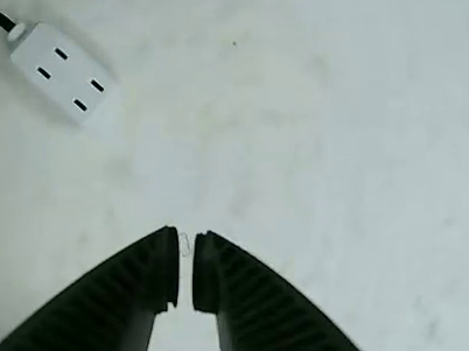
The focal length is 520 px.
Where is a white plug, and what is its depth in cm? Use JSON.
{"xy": [54, 63], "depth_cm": 24.4}
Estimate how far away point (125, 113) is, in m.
0.270
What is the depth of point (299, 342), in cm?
9.7
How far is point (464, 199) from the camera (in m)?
0.308
